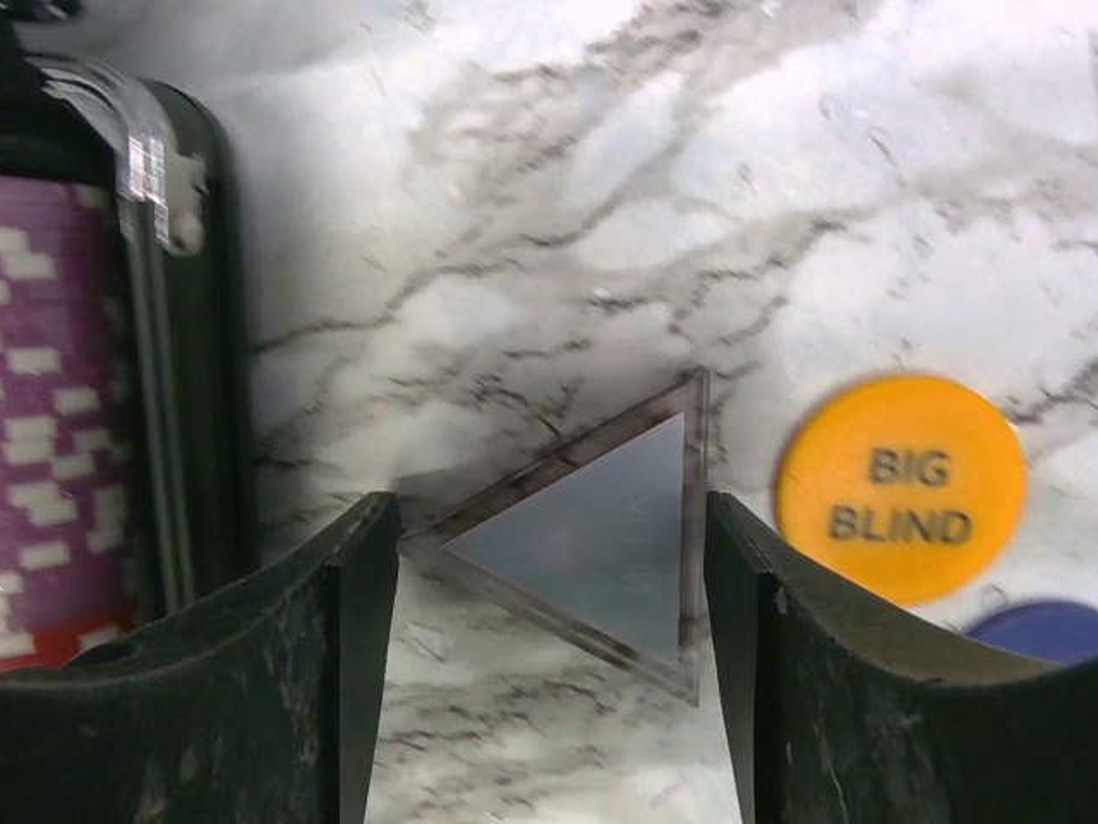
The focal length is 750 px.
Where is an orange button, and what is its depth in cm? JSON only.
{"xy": [899, 476], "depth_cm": 14.7}
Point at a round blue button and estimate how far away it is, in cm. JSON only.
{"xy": [1057, 630], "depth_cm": 15.5}
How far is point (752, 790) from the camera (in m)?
0.105
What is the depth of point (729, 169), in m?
0.136
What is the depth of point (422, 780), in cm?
17.1
